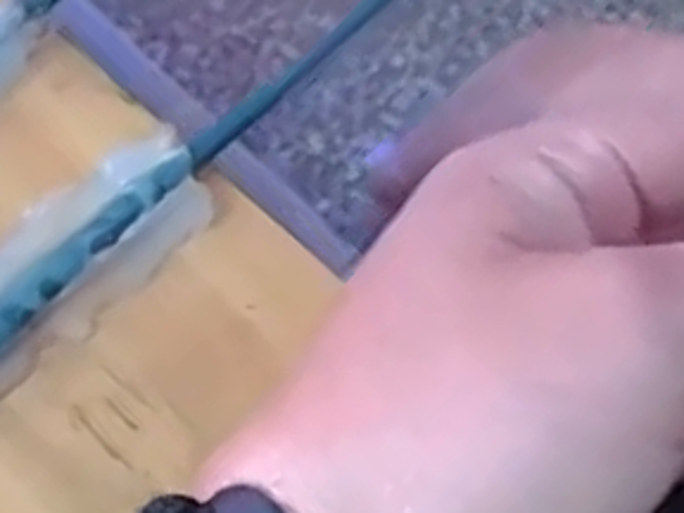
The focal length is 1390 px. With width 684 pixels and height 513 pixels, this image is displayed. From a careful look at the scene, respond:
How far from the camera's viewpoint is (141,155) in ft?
0.909

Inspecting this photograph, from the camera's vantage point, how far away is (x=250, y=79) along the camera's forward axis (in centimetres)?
111.3

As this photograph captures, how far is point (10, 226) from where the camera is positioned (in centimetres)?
27.3

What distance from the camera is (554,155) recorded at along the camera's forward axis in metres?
0.224

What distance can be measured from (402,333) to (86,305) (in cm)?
9.0

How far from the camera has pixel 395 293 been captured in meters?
0.202

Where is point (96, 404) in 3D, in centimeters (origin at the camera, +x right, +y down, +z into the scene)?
(-4.6, 2.8, 25.9)

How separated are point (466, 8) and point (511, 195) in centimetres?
96.0

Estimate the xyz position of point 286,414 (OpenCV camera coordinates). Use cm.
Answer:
(-0.8, 2.3, 20.1)

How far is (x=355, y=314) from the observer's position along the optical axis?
0.205 m

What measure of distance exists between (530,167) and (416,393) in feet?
0.160

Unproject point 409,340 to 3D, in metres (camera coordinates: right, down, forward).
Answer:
(0.009, 0.012, 0.195)

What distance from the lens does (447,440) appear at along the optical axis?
0.185 metres

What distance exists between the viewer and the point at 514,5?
115.6 cm

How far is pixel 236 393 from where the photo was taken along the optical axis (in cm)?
26.5

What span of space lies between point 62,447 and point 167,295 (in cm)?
3.7

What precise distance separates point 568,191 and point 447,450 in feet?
0.179
